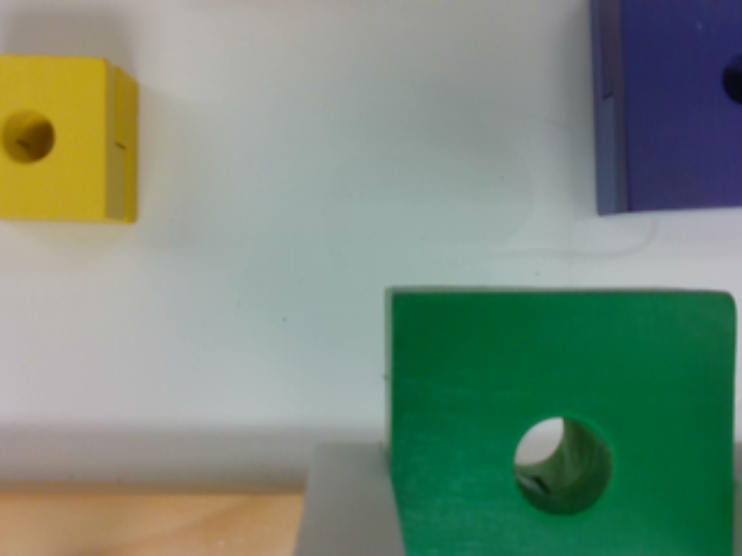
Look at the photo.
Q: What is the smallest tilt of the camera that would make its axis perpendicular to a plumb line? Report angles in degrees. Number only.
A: 88
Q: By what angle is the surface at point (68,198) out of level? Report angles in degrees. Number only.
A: 2
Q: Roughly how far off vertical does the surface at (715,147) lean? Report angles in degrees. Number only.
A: 89
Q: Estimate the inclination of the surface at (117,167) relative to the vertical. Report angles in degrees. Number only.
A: 3
